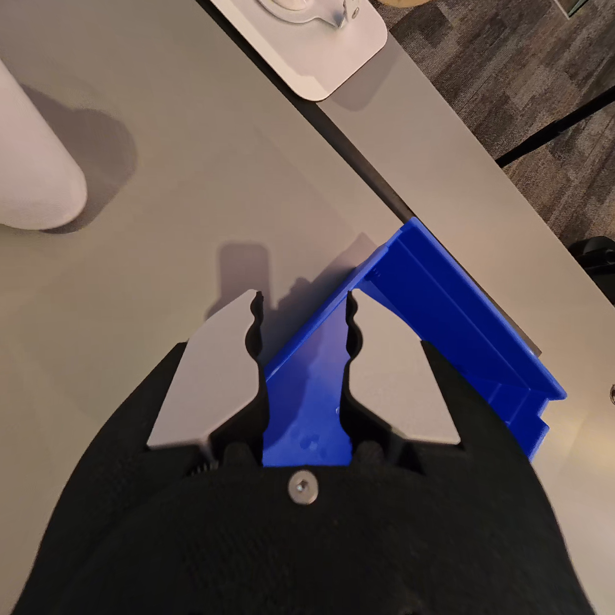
Question: How much distance separates the camera from point (136, 266)? No need to be exact. Spell it out.
Answer: Twenty-four centimetres.

Question: Which is at less depth: point (602, 155) or point (498, 435)?
Answer: Point (498, 435).

Question: Give me the range from the camera to point (316, 104). No need to be exact. Spell it out.
Answer: Thirty centimetres.

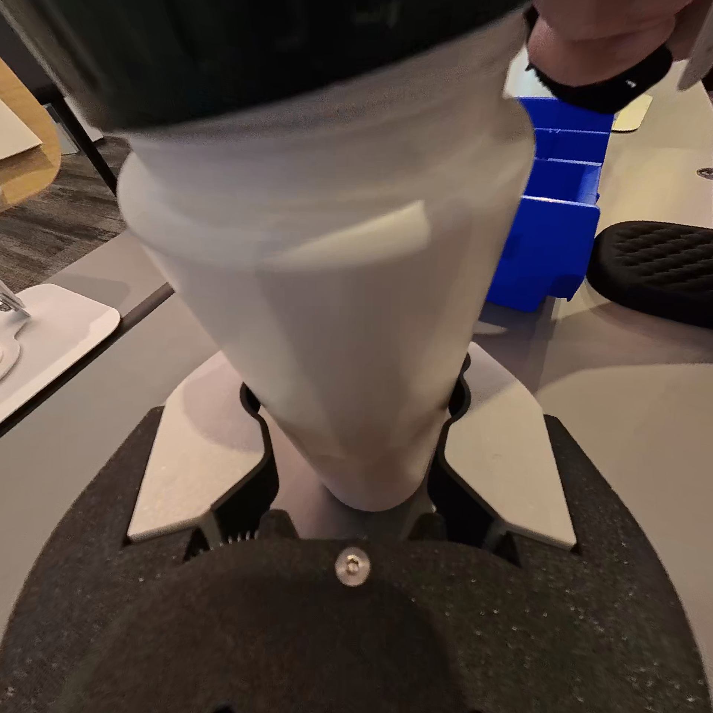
Question: How much distance separates the camera from point (255, 517)? No need to be exact. Spell it out.
Answer: Seven centimetres.

Question: Which is at less depth: point (6, 83) or point (482, 461)?
Answer: Point (482, 461).

Question: Give me the range from the camera to point (428, 288). No need to be exact. Spell it out.
Answer: Five centimetres.

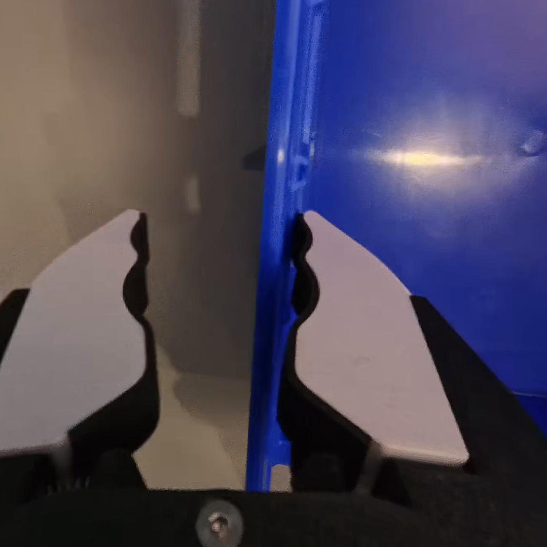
Question: How much distance separates the camera from point (393, 404)? No need to be exact. Spell it out.
Answer: Seven centimetres.

Question: Which is at less depth: point (274, 312) or point (77, 397)?
Answer: Point (77, 397).

Question: Give me the range from the camera to point (242, 99). No need to be exact. Spell it out.
Answer: Eighteen centimetres.

